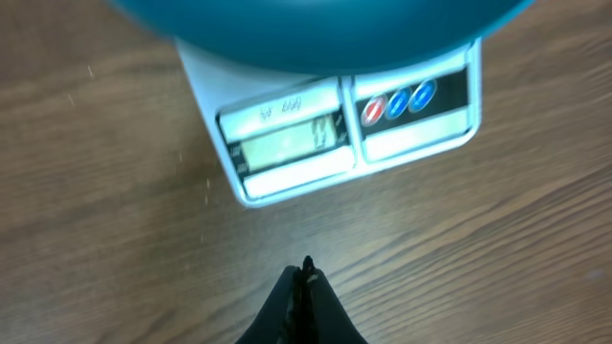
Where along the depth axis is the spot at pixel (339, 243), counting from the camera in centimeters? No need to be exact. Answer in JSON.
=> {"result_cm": 22}
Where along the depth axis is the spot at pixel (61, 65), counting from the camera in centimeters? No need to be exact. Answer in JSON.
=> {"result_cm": 17}
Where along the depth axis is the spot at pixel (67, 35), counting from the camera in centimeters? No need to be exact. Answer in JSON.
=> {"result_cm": 16}
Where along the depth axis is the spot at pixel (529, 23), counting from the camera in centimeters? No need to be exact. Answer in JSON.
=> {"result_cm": 19}
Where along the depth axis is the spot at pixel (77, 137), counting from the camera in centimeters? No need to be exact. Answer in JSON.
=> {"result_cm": 18}
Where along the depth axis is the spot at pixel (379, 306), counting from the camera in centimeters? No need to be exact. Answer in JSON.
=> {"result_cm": 24}
